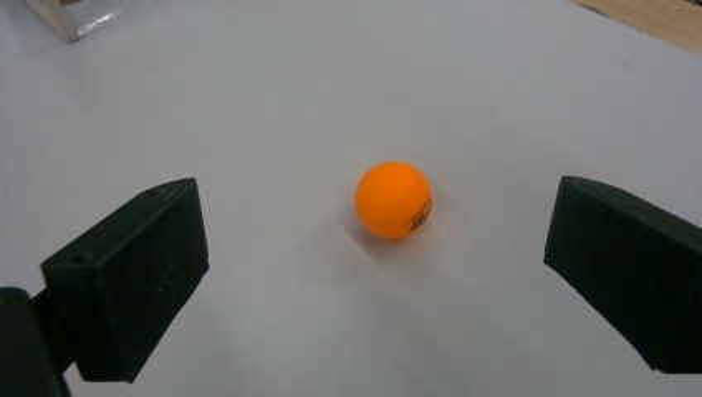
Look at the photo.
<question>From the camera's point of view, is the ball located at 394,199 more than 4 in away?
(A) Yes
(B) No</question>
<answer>A</answer>
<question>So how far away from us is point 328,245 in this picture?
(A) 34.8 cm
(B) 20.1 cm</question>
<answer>B</answer>
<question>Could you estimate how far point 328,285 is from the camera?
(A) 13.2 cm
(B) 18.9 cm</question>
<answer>B</answer>
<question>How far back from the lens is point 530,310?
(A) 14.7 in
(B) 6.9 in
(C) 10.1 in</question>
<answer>B</answer>
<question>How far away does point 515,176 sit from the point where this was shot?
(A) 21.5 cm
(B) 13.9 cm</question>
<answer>A</answer>
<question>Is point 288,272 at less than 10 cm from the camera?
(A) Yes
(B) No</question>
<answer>B</answer>
